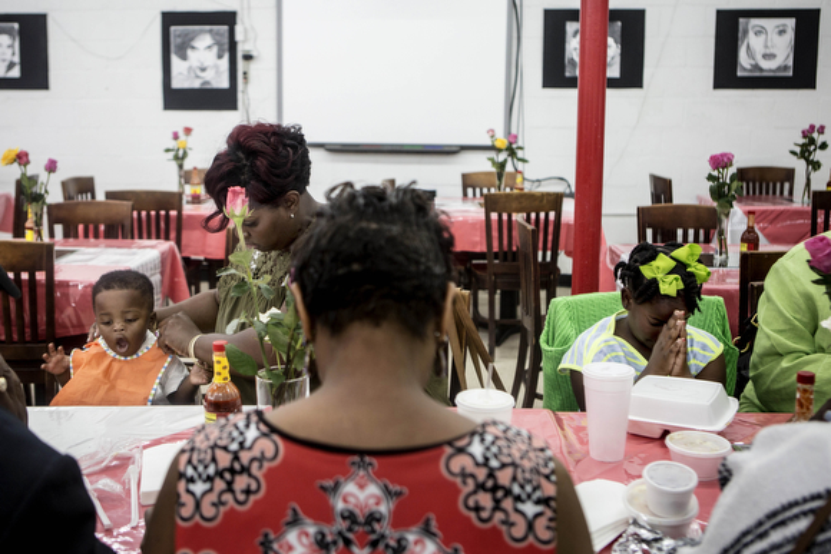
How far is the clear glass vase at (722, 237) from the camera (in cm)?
308.6
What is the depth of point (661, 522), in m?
1.02
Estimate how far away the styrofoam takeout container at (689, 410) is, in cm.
136.7
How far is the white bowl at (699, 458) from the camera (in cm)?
123.3
